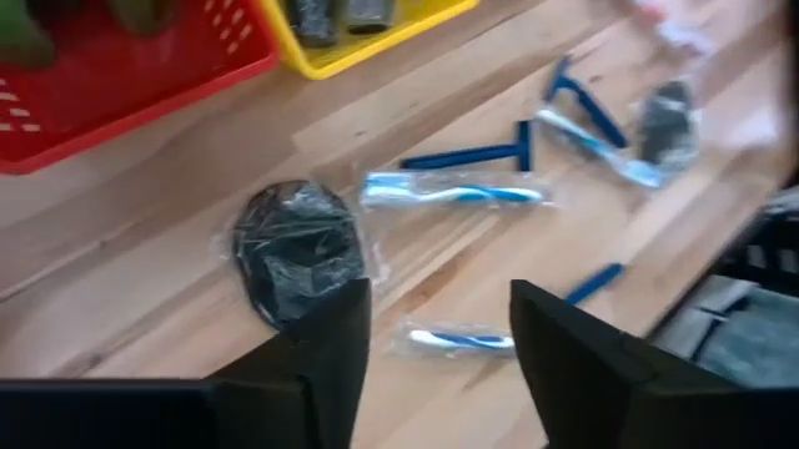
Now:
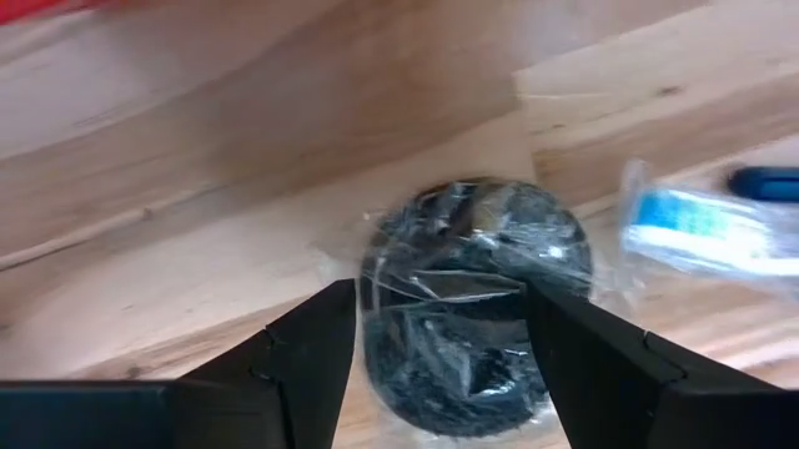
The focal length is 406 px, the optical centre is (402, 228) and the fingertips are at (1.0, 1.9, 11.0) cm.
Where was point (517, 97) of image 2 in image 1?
[295, 146]
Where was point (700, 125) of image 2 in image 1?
[379, 145]
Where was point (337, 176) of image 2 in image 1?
[211, 201]
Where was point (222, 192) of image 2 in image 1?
[147, 222]
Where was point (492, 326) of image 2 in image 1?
[314, 255]
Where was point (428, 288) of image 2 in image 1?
[269, 235]
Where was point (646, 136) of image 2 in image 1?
[357, 154]
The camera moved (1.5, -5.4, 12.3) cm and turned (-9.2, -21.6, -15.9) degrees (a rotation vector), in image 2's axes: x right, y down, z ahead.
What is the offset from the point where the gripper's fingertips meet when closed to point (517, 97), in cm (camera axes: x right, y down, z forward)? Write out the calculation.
Match in image 1: (295, 146)
Lens distortion: small
Corrected for the turn = (295, 146) rotated by (9.2, 21.6, 15.9) degrees = (484, 71)
Parallax in x = 484 - 517 = -33 px
Pixels from centre = 484 - 402 = 82 px
Depth = (focal length × move right - pixels from centre × move ahead) / parallax = (406 × 1.5 - 82 × 12.3) / (-33) = (609 - 1008.6) / (-33) = -399.6 / (-33) = 12.1 cm
Right of the camera = (x - centre x) × depth / focal length = (517 - 402) × 12.1 / 406 = 3.4 cm
Down from the camera = (y - centre y) × depth / focal length = (97 - 228) × 12.1 / 406 = -3.9 cm
From the fingertips = (right, down, depth) - fingertips = (3.4, -3.9, 12.1) - (1.0, 1.9, 11.0) = (2.4, -5.8, 1.1) cm
Would closing now pinch that exact spot? no
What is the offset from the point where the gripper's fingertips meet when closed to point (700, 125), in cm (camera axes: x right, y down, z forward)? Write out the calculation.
Match in image 1: (379, 145)
Lens distortion: small
Corrected for the turn = (379, 145) rotated by (9.2, 21.6, 15.9) degrees = (575, 86)
Parallax in x = 575 - 700 = -125 px
Pixels from centre = 575 - 402 = 173 px
Depth = (focal length × move right - pixels from centre × move ahead) / parallax = (406 × 1.5 - 173 × 12.3) / (-125) = (609 - 2127.9) / (-125) = -1518.9 / (-125) = 12.2 cm
Right of the camera = (x - centre x) × depth / focal length = (700 - 402) × 12.2 / 406 = 9.0 cm
Down from the camera = (y - centre y) × depth / focal length = (125 - 228) × 12.2 / 406 = -3.1 cm
From the fingertips = (right, down, depth) - fingertips = (9.0, -3.1, 12.2) - (1.0, 1.9, 11.0) = (8.0, -5.0, 1.2) cm
Would closing now pinch that exact spot? no
